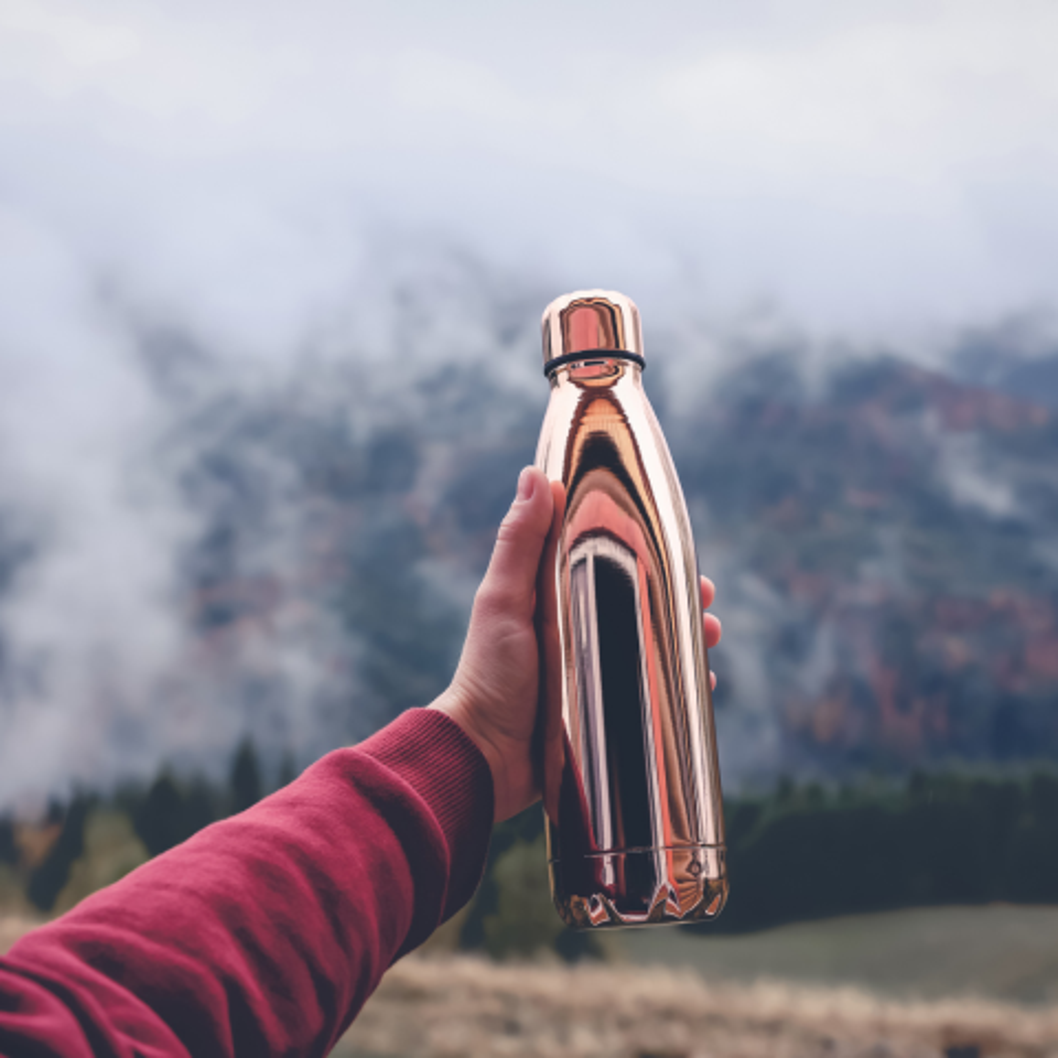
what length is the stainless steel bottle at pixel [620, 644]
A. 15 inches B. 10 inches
B
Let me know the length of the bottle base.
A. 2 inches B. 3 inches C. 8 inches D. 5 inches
B
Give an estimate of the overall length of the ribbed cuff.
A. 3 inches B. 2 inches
A
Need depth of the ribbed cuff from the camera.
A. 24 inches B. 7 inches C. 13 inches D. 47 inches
A
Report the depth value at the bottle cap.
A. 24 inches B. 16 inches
A
